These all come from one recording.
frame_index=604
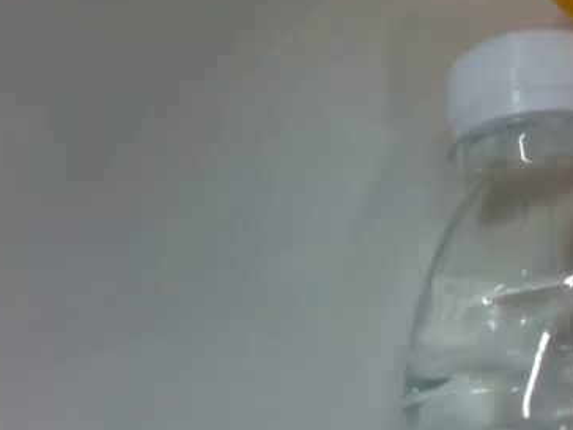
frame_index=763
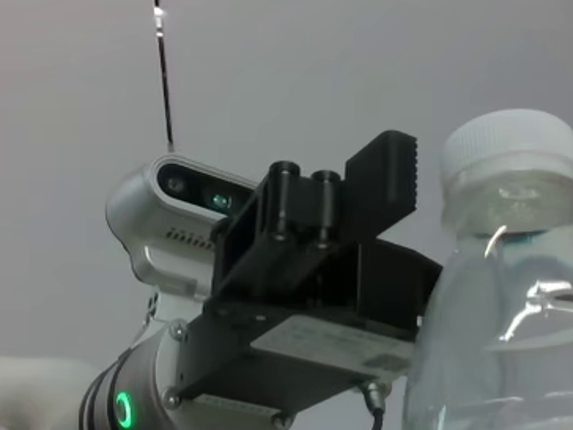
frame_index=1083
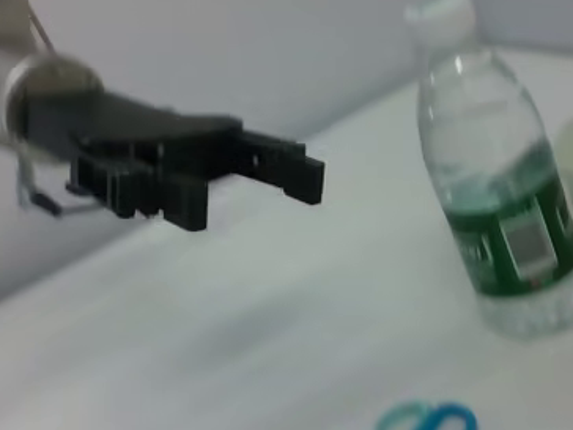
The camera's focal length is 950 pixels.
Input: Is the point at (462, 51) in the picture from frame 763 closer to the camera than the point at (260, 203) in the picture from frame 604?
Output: no
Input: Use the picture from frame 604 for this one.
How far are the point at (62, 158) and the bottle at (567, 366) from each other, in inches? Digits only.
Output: 4.7
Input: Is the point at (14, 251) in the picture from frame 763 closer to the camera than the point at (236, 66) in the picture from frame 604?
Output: no
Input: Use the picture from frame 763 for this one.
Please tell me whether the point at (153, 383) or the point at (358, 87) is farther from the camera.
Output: point at (358, 87)
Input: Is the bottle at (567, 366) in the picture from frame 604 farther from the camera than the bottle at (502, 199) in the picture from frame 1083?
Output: no
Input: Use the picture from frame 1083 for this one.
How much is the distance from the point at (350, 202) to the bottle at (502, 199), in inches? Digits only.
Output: 12.1
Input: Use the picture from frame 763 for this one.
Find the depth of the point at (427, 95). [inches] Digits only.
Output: 31.6
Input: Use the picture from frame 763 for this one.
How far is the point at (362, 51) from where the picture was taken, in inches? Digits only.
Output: 31.2
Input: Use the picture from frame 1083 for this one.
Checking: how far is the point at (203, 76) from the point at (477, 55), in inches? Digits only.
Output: 19.5
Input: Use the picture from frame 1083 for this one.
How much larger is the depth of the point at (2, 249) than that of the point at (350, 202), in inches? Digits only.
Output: 5.2
